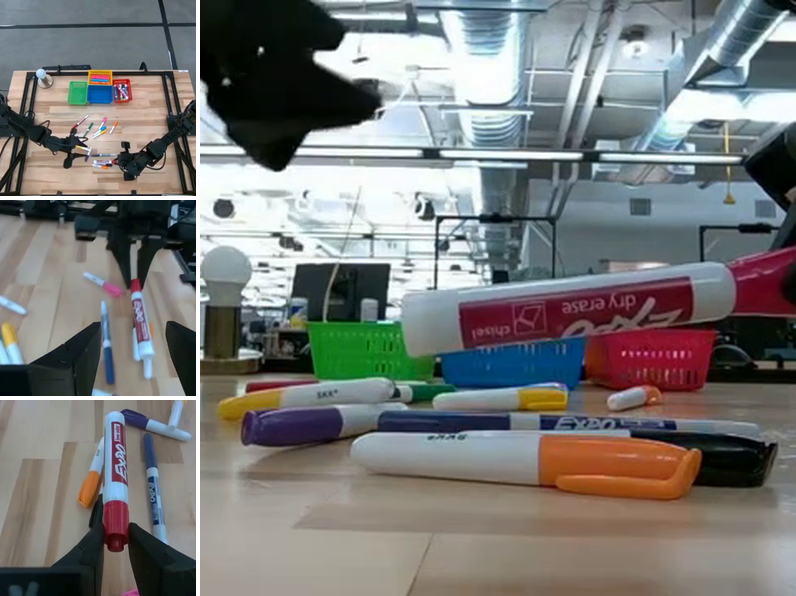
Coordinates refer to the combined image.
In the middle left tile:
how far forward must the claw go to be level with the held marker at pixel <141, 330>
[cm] approximately 9.1 cm
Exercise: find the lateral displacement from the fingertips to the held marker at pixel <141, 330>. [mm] right: 16 mm
